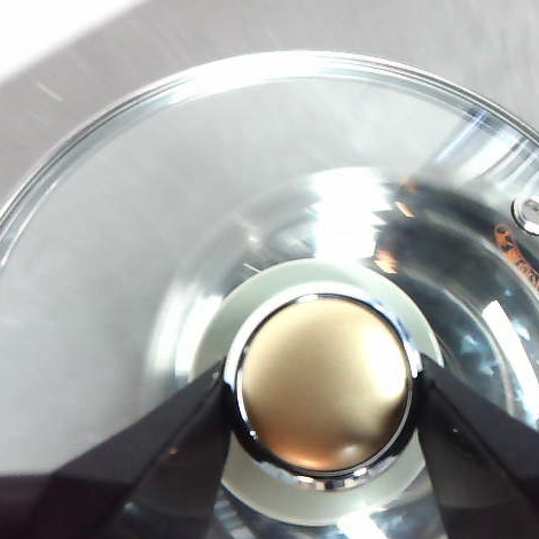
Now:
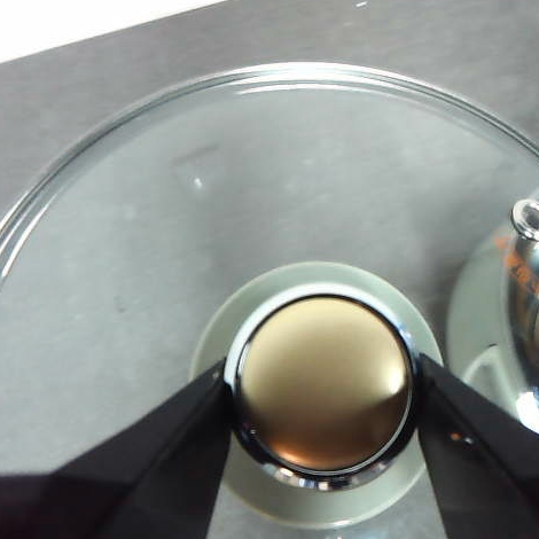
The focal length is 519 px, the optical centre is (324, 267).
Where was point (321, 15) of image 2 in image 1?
[33, 114]
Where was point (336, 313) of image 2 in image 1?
moved
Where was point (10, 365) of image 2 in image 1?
out of view
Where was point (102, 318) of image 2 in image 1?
out of view
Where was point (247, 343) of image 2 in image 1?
moved
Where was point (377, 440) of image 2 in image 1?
moved
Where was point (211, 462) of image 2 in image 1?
on the gripper
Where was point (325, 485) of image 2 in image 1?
moved
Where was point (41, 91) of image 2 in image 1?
out of view
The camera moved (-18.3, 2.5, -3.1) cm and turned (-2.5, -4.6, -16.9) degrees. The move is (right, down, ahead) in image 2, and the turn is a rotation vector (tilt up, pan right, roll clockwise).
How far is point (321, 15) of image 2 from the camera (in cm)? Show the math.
Same point in image 1: (33, 114)
Lens distortion: small
Corrected for the turn = (33, 114) rotated by (2.5, 4.6, 16.9) degrees = (139, 25)
Shift in x = 139 − 321 = -182 px
Pixels from centre = 139 − 324 = -185 px
Depth = (focal length × move right − pixels from centre × move ahead) / shift = (519 × (-18.3) − (-185) × (-3.1)) / (-182) = (-9497.7 − 573.5) / (-182) = -10071.2 / (-182) = 55.3 cm
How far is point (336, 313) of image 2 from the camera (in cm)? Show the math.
Same point in image 1: it moved, so can't triangulate
Depth ≈ 11.4 cm
